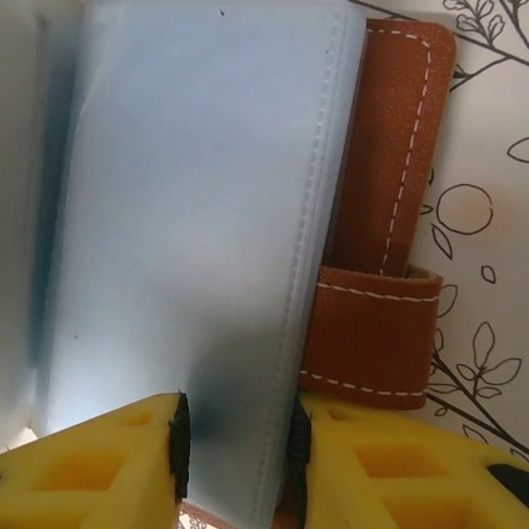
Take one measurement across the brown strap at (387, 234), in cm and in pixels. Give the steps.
Real size ≈ 6.3 cm
Endpoints: (360, 402), (423, 23)
Size in pixels = √((423 - 360)² + (402 - 23)²) = 384 px
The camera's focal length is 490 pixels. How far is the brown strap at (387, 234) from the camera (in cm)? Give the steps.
Distance = focal length · real size / size in pixels = 490 · 6.3 / 384 = 8.0 cm
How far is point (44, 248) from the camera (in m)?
0.106
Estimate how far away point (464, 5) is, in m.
0.083
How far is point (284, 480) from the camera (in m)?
0.086
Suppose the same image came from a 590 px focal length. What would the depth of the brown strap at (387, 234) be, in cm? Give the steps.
Distance = focal length · real size / size in pixels = 590 · 6.3 / 384 = 9.7 cm
